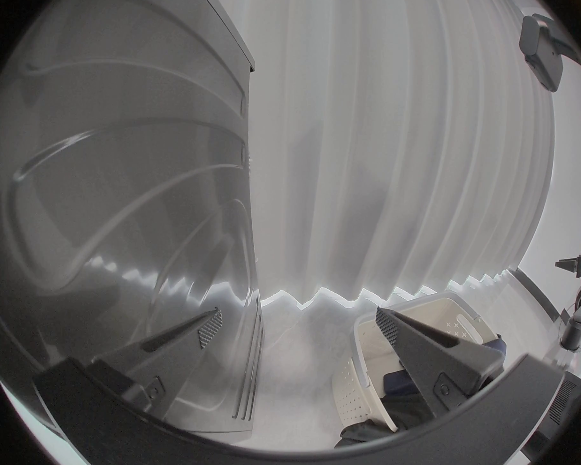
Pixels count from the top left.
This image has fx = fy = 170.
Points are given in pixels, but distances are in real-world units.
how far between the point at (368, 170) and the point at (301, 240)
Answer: 32.6 cm.
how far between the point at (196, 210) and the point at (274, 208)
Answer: 42.9 cm.
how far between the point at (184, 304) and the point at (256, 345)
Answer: 39.8 cm.
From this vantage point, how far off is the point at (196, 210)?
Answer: 14.3 cm.
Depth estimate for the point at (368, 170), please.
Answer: 48.5 cm.
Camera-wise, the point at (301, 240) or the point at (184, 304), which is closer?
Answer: The point at (184, 304).
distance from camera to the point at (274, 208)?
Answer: 56.6 cm.
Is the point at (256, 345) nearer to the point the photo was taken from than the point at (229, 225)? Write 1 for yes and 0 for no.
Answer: 0
